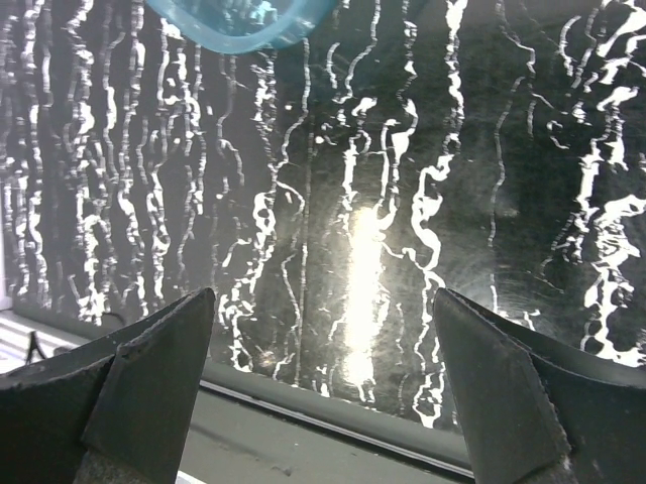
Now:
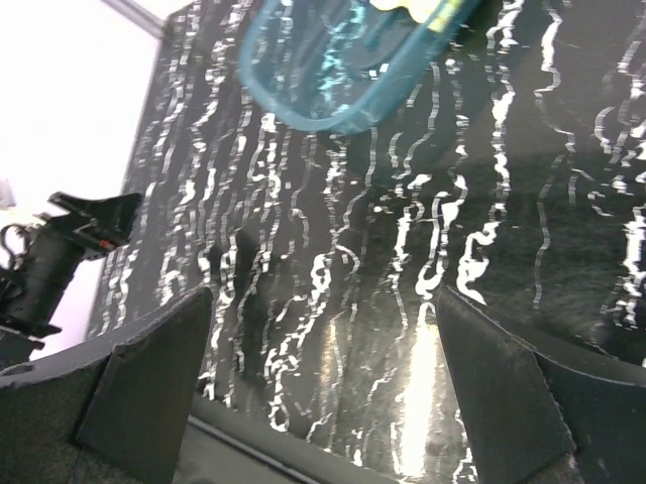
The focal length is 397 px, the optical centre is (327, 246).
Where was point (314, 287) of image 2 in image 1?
[259, 230]
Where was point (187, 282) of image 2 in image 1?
[111, 228]
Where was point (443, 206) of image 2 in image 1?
[393, 136]
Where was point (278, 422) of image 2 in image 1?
[241, 364]
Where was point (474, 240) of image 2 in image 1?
[428, 175]
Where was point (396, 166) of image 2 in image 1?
[336, 87]
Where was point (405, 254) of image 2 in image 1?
[354, 192]
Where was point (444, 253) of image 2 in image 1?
[396, 190]
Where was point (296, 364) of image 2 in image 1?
[251, 309]
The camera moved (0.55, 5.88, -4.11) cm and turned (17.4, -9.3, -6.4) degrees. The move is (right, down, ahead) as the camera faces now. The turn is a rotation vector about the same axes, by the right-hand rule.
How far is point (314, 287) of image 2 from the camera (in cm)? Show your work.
In image 1: (259, 230)
Lens distortion: small
With the camera's turn undone = (259, 230) rotated by (-17.4, 9.3, 6.4) degrees = (319, 348)
Parallax in y = 348 - 287 = 61 px
Pixels from centre = 348 - 246 = 102 px
Depth = (focal length * move down - pixels from centre * move ahead) / parallax = (397 * 5.88 - 102 * (-4.11)) / 61 = (2334.36 - (-419.22)) / 61 = 2753.58 / 61 = 45.1 cm
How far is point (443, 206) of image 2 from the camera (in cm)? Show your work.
In image 1: (393, 136)
Lens distortion: small
With the camera's turn undone = (393, 136) rotated by (-17.4, 9.3, 6.4) degrees = (464, 269)
Parallax in y = 269 - 206 = 63 px
Pixels from centre = 269 - 246 = 23 px
Depth = (focal length * move down - pixels from centre * move ahead) / parallax = (397 * 5.88 - 23 * (-4.11)) / 63 = (2334.36 - (-94.53)) / 63 = 2428.89 / 63 = 38.6 cm
